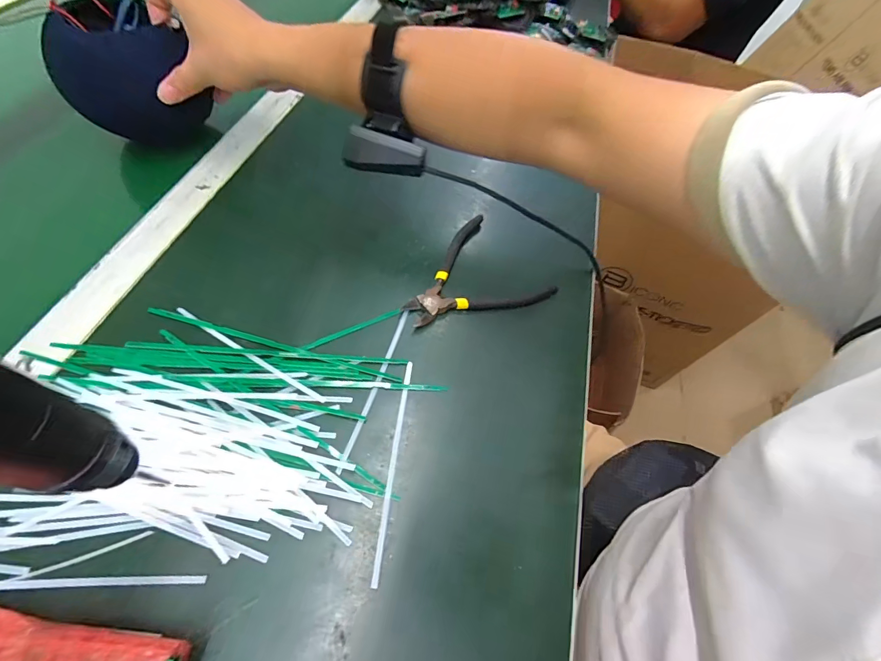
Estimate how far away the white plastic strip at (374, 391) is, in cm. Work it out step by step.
Opposite edges: (407, 310), (345, 459)
Actual span parallel to the image plane ≈ 13.0 cm
Span in the image = √((407 − 345)² + (459 − 310)²) = 161 px
Focal length ≈ 390 px
Depth = focal length × actual span ÷ span in the image = 390 × 13.0 ÷ 161 = 31.5 cm
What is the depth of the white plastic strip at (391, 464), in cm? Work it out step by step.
Opposite edges: (408, 361), (374, 589)
Actual span parallel to the image plane ≈ 16.7 cm
Span in the image = √((408 − 374)² + (589 − 361)²) = 231 px
Depth = focal length × actual span ÷ span in the image = 390 × 16.7 ÷ 231 = 28.2 cm
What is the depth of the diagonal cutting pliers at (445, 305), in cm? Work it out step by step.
Opposite edges: (480, 227), (401, 310)
Actual span parallel to the image plane ≈ 10.7 cm
Span in the image = √((480 − 401)² + (310 − 227)²) = 115 px
Depth = focal length × actual span ÷ span in the image = 390 × 10.7 ÷ 115 = 36.3 cm
